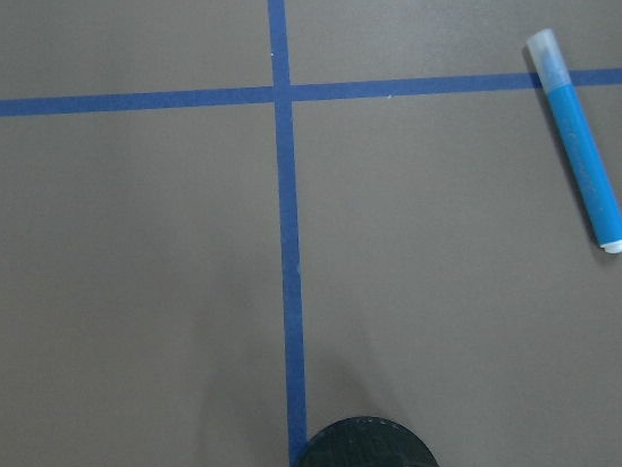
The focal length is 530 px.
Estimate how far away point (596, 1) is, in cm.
32.6
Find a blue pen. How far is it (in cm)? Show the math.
Position in the image: (601, 201)
Endpoints: (538, 32), (618, 253)
Size in pixels = sqrt((618 - 538)^2 + (253 - 32)^2) = 235 px
True size ≈ 13.4 cm
Distance from the camera = focal length * true size / size in pixels = 530 * 13.4 / 235 = 30.2 cm
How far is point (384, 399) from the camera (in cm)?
28.0
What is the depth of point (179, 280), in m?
0.29
